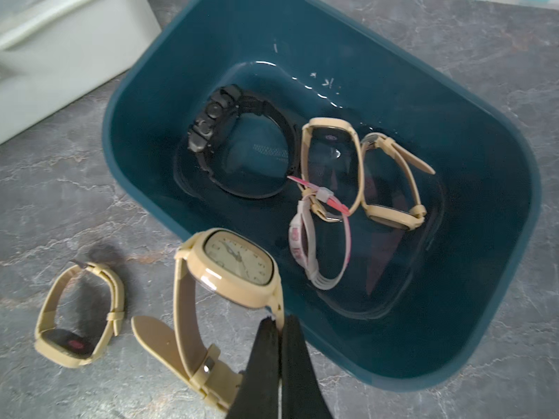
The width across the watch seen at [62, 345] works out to 5.4 centimeters.
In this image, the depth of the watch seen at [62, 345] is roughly 15.5 centimeters.
